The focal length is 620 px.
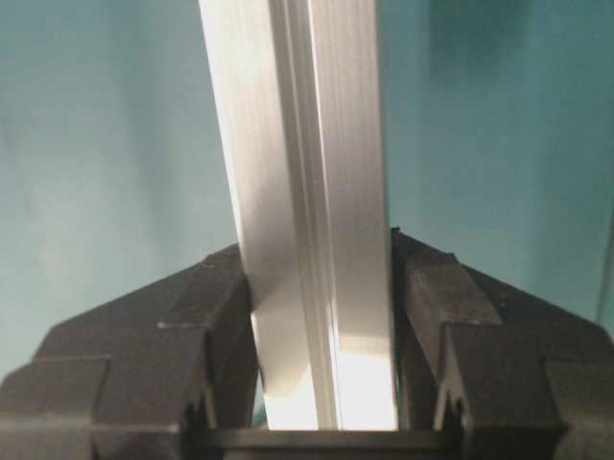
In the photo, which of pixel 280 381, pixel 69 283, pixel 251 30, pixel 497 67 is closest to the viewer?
pixel 251 30

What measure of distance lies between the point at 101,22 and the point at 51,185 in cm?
9.6

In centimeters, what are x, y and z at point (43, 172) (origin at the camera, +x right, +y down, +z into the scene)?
(-14.3, -3.7, 34.3)

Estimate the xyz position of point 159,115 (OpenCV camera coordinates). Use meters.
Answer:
(-0.075, -0.064, 0.325)

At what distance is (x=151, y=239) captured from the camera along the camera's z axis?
0.36m

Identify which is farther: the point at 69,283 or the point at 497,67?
the point at 69,283

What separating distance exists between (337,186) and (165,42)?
224 millimetres

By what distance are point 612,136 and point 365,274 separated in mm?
243

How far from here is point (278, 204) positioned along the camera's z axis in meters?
0.12

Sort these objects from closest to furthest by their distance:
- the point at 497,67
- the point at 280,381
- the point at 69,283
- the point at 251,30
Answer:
the point at 251,30 → the point at 280,381 → the point at 497,67 → the point at 69,283

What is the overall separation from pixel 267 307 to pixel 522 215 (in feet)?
0.80

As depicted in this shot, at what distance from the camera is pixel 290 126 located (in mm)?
112

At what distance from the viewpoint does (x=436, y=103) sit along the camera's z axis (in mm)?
311

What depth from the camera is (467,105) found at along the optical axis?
31.0 cm

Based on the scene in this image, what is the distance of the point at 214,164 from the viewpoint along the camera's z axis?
33.3 centimetres

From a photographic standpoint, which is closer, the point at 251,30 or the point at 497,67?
the point at 251,30

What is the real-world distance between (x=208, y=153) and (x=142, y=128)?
0.121 feet

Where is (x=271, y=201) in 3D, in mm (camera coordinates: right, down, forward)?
(-6, -7, 116)

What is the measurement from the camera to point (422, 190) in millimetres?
332

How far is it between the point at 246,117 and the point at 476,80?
223 mm

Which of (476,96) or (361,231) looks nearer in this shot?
(361,231)

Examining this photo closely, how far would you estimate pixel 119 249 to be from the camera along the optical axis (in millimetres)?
363

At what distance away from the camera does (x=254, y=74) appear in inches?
4.24
